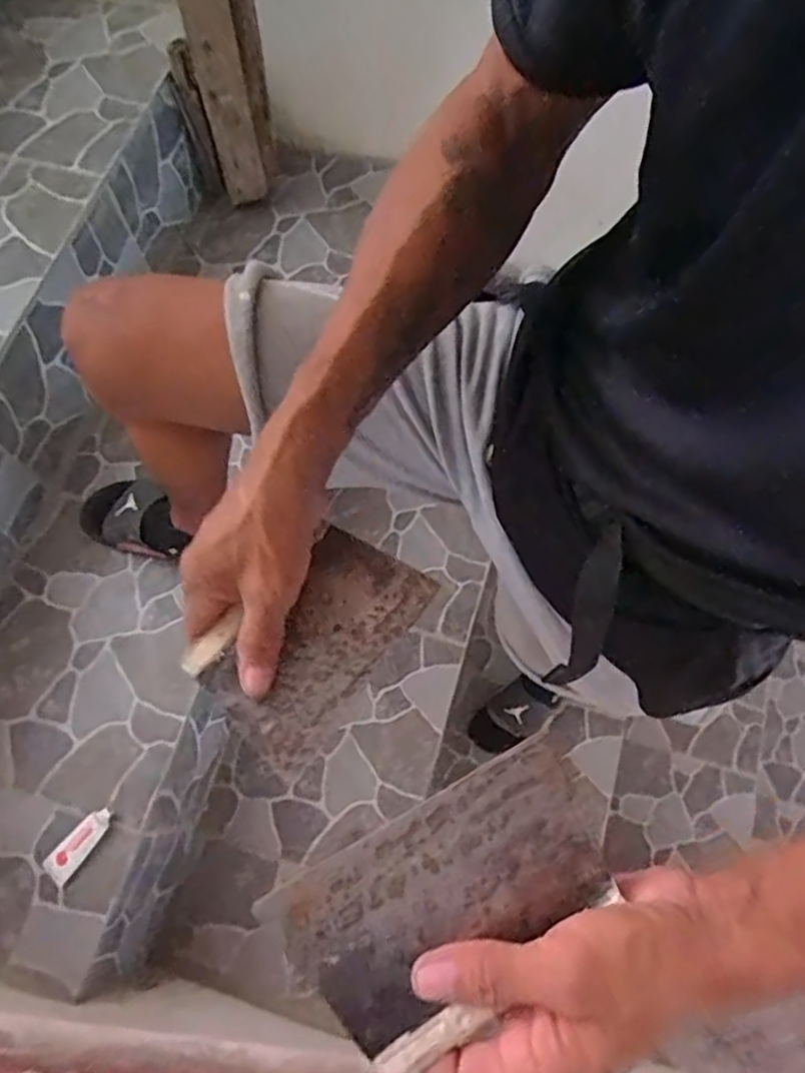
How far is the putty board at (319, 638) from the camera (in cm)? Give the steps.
Edge pixels: (407, 564), (248, 743)
Actual size ≈ 14.0 cm
Size in pixels = √((407 − 248)² + (743 − 564)²) = 239 px
Focal length ≈ 690 px
Distance from the camera = focal length × actual size / size in pixels = 690 × 14.0 / 239 = 40.4 cm
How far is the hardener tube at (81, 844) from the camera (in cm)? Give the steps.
Edge pixels: (109, 809), (51, 879)
Actual size ≈ 11.1 cm
Size in pixels = √((109 − 51)² + (879 − 809)²) = 91 px
Distance from the camera = focal length × actual size / size in pixels = 690 × 11.1 / 91 = 84.2 cm
